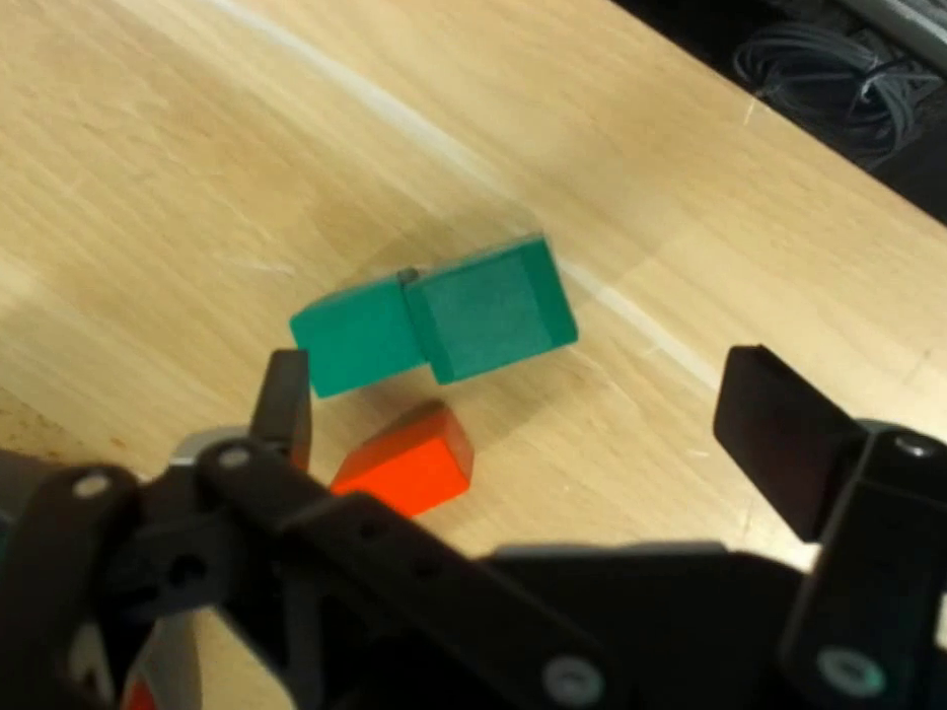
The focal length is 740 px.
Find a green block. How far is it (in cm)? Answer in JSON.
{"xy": [488, 302], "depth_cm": 18.1}
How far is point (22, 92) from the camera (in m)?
0.23
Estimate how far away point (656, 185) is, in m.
0.21
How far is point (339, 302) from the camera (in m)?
0.19
